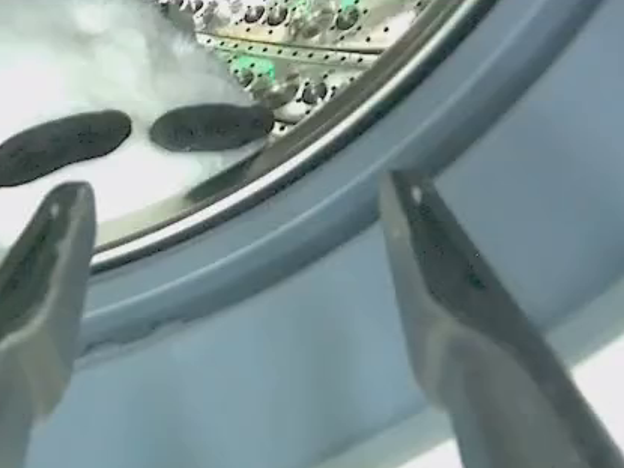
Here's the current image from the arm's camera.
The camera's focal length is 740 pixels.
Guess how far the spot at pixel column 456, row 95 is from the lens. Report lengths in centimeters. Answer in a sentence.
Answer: The depth of the spot at pixel column 456, row 95 is 20.1 centimeters.
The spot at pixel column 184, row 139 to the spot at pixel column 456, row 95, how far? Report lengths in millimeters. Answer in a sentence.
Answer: The direct distance between the spot at pixel column 184, row 139 and the spot at pixel column 456, row 95 works out to 77 millimeters.
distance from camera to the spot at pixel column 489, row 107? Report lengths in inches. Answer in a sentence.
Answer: In this image, the depth of the spot at pixel column 489, row 107 is roughly 7.8 inches.
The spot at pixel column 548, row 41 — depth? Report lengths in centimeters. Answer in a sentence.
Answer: In camera coordinates, the spot at pixel column 548, row 41 has a depth of 19.2 centimeters.
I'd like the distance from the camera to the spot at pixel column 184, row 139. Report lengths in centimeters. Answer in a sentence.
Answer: The spot at pixel column 184, row 139 sits 21.2 centimeters from the camera.
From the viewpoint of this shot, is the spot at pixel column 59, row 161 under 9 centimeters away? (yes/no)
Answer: no
